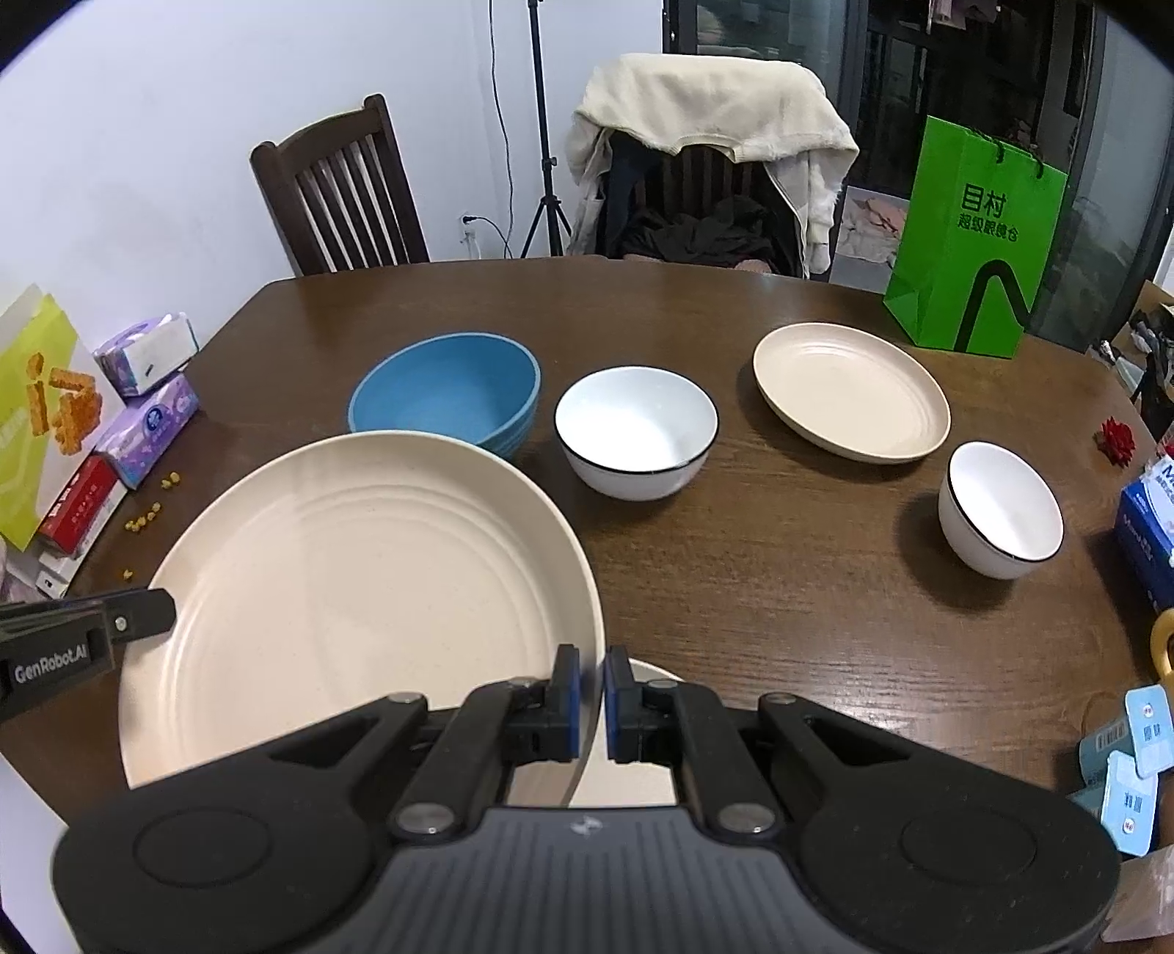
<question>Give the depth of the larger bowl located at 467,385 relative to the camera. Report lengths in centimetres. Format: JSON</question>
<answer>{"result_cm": 44.8}</answer>
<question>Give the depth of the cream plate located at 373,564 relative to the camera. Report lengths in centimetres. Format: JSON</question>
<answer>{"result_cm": 19.3}</answer>
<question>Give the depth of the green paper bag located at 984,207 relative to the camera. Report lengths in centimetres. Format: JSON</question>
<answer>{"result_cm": 38.6}</answer>
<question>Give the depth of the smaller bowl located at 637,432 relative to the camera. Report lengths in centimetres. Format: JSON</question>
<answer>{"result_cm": 42.1}</answer>
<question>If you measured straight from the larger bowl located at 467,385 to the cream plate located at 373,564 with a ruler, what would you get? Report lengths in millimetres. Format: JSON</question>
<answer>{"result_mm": 291}</answer>
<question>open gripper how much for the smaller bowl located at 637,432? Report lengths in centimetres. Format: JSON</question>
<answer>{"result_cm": 11.2}</answer>
